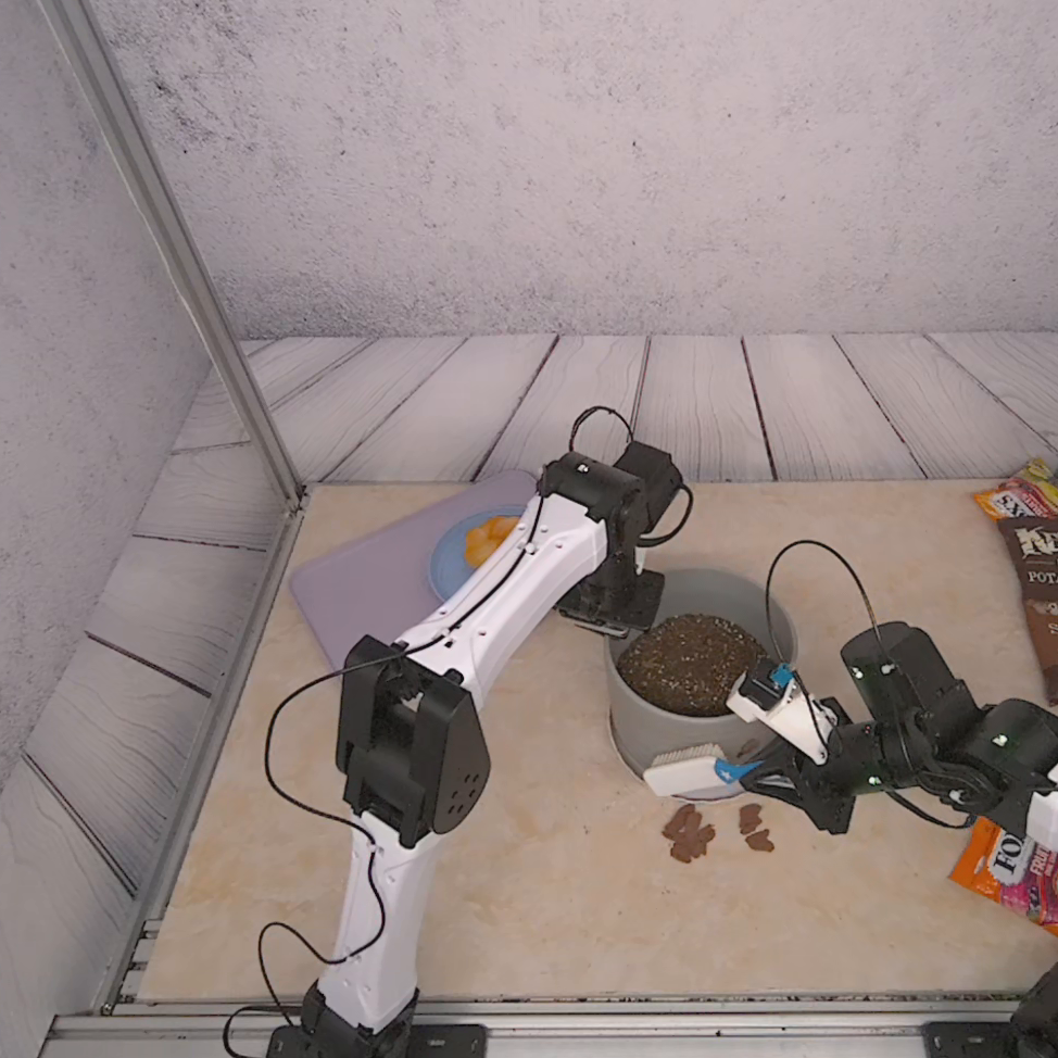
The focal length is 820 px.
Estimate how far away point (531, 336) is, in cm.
108.0
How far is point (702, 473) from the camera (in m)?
1.258
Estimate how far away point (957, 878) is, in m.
0.859
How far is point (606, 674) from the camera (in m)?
0.846
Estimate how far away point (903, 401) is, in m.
1.162
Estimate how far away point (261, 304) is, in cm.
104.1
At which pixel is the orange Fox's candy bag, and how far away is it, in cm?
(1036, 494), 117.7 cm
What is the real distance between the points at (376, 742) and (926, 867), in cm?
60.7
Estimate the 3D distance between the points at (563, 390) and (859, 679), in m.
0.665
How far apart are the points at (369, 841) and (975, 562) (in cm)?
88.6
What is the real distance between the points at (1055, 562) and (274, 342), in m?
1.075
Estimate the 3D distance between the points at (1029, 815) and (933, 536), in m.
0.688
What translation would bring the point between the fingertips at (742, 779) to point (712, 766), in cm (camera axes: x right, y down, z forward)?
-2.6, -0.6, 2.0
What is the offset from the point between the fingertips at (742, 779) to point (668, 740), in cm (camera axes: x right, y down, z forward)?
-6.6, -2.4, 5.0
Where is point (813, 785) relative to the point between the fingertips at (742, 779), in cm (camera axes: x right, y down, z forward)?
4.4, -2.2, -9.7
